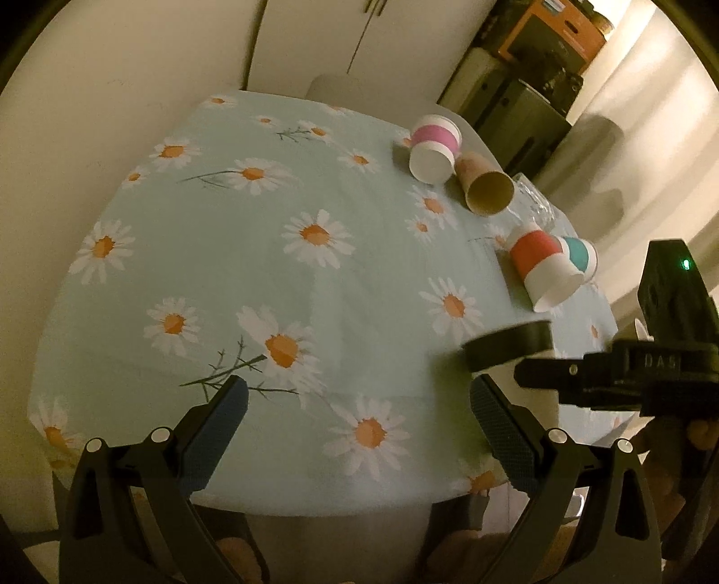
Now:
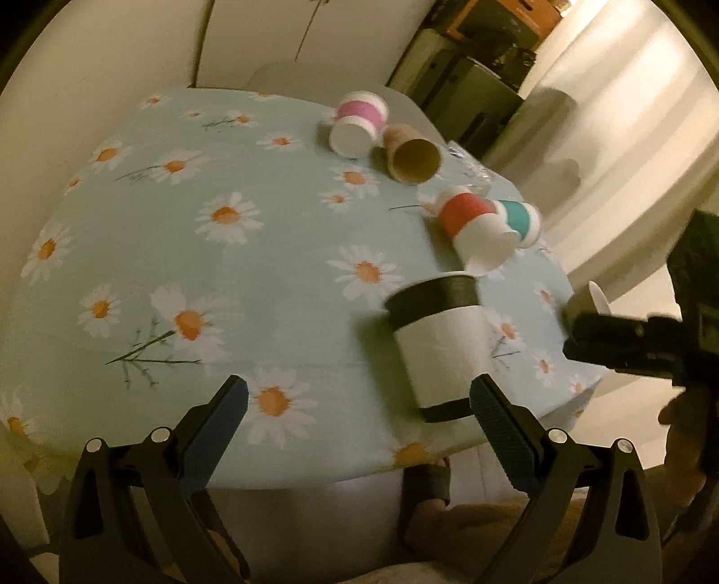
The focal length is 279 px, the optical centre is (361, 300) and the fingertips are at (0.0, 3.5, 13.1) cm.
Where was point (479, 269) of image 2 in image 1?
[545, 306]
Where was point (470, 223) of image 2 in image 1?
[542, 262]
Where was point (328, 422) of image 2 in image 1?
[418, 454]
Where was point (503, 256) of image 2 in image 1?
[567, 296]
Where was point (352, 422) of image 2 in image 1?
[439, 453]
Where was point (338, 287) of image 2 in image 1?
[428, 320]
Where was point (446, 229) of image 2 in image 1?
[518, 265]
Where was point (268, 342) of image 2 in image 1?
[365, 373]
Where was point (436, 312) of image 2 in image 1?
[520, 356]
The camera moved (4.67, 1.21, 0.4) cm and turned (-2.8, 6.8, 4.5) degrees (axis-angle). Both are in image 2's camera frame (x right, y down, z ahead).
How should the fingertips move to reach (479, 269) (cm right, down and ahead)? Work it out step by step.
Same point in image 1: (545, 306)
Lens distortion: too large to triangulate
Depth by eye ≈ 29.3 cm
Right of the camera ≈ 13.4 cm
Down from the camera ≈ -3.6 cm
From the fingertips = (right, down, depth) - fingertips = (13.4, -3.6, 29.3) - (0.0, 3.5, 13.1) = (13.4, -7.1, 16.2) cm
Would closing now pinch that exact spot? no
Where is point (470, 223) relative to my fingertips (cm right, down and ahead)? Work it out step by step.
Same point in image 1: (542, 262)
Lens distortion: too large to triangulate
Depth by eye ≈ 26.3 cm
Right of the camera ≈ 11.2 cm
Down from the camera ≈ -8.0 cm
From the fingertips = (right, down, depth) - fingertips = (11.2, -8.0, 26.3) - (0.0, 3.5, 13.1) = (11.2, -11.5, 13.2) cm
Would closing now pinch that exact spot? no
